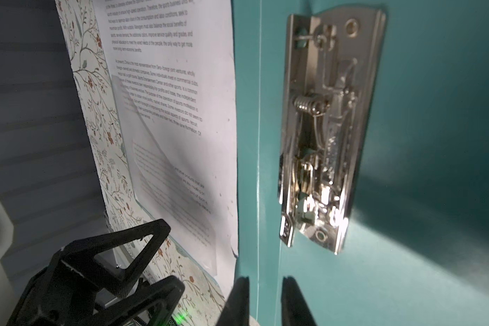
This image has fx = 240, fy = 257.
For a two-finger grasp, how wide is the silver metal clip at [335, 42] (millimeters)? No need to be exact. Return JSON.
=> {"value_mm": 34}
Please, the length of the silver metal clip at [335, 42] (millimeters)? No need to be exact. Return JSON.
=> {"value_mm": 96}
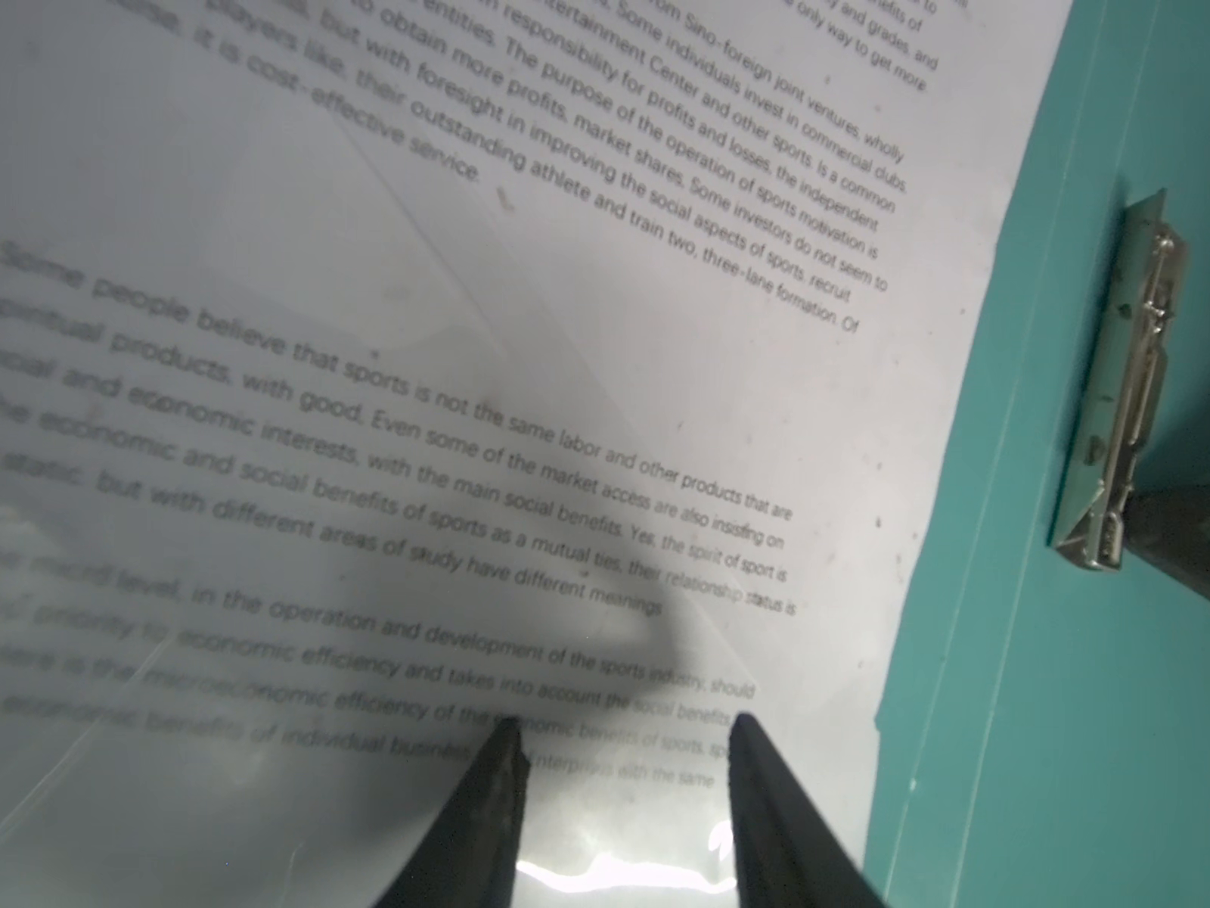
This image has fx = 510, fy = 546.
For a two-finger grasp, how wide is the silver clip at [1130, 361] (millimeters)? No need to be exact. Return JSON.
=> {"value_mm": 19}
Please, the length of the silver clip at [1130, 361] (millimeters)? No need to be exact. Return JSON.
=> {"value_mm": 93}
